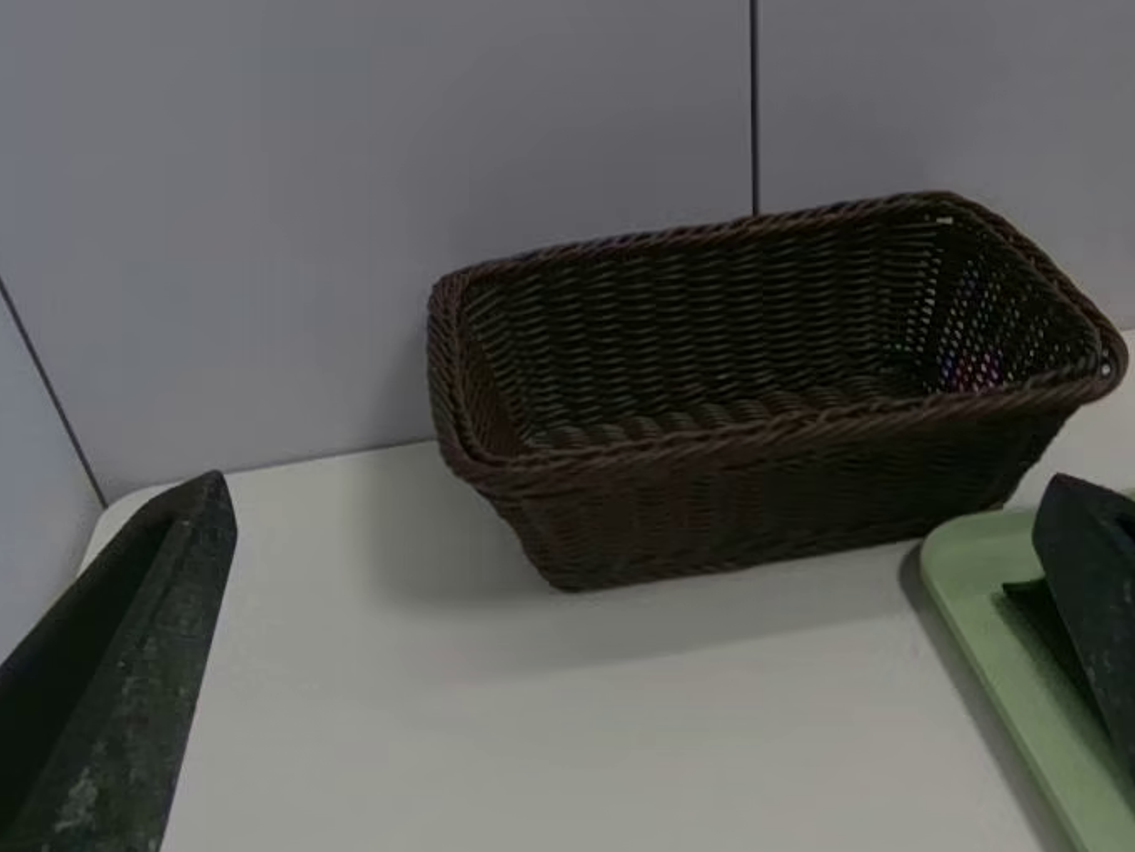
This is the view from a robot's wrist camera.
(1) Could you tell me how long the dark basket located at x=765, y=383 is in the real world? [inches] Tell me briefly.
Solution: About 11.2 inches, I think.
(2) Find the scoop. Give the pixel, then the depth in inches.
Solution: The camera can't see the scoop from here.
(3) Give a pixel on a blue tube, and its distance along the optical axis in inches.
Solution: There isn't a blue tube in this view.
